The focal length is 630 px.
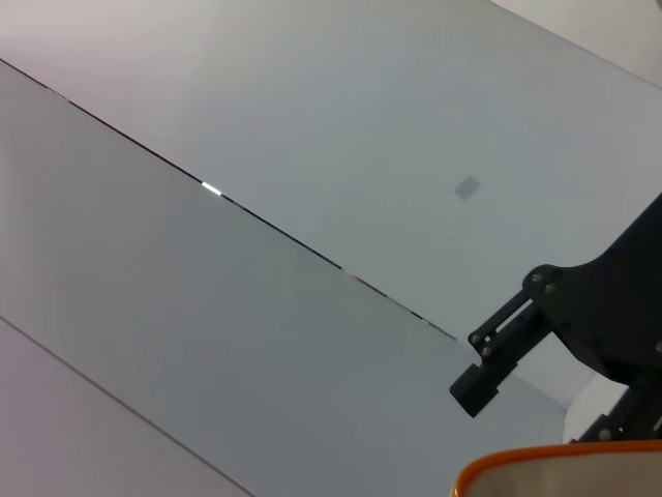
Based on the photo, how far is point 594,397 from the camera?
2.566 ft

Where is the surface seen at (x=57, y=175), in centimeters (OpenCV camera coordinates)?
(-35.7, -10.2, 85.1)

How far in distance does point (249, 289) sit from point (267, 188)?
0.617ft

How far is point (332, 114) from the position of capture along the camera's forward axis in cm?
85.2

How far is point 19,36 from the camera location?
1019 millimetres

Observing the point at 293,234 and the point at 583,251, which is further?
the point at 293,234

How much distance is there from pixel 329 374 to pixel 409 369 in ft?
0.392

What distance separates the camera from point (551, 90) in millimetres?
737

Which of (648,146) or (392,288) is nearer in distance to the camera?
(648,146)

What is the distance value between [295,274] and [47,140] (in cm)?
41.0

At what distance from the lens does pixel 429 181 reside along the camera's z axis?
828 mm

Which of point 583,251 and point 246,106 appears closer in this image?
point 583,251

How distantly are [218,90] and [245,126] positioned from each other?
0.210ft

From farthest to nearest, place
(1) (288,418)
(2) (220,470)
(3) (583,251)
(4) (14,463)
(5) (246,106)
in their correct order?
(5) (246,106), (3) (583,251), (1) (288,418), (2) (220,470), (4) (14,463)

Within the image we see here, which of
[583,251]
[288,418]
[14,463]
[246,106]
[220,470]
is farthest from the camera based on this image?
[246,106]

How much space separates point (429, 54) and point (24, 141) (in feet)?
1.860

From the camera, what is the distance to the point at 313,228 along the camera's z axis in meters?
0.920

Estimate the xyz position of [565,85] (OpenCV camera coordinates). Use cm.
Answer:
(27.7, -19.1, 73.0)

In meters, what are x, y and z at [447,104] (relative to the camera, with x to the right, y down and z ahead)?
(0.153, -0.184, 0.788)

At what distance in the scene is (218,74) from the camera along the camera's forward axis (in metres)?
0.900

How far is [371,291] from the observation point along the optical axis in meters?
0.907

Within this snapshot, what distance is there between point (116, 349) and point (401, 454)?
316 millimetres

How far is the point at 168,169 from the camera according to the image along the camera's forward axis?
37.77 inches
